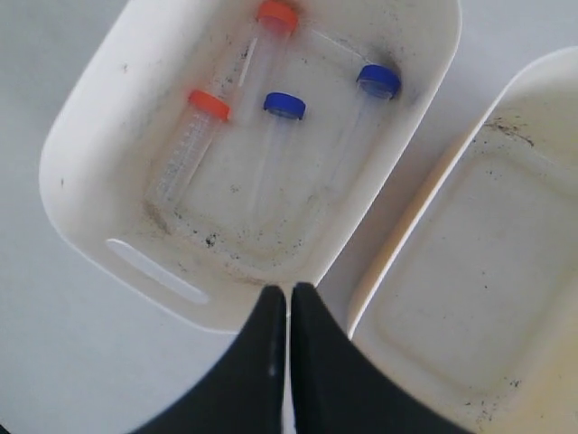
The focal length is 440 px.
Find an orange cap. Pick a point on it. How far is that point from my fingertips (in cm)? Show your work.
Where the fingertips would meet: pixel (285, 315), depth: about 12.0 cm
Orange cap: pixel (203, 99), depth: about 38.7 cm
Forward = object depth - fingertip depth = 38.7 - 12.0 = 26.7 cm
Right of the fingertips: about -7.2 cm
Down from the fingertips: about -11.7 cm
Distance = sqrt(forward^2 + right^2 + down^2) = sqrt(26.7^2 + (-7.2)^2 + (-11.7)^2) = 30.0 cm
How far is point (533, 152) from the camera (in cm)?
37.0
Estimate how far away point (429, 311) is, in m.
0.364
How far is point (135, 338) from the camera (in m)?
0.381
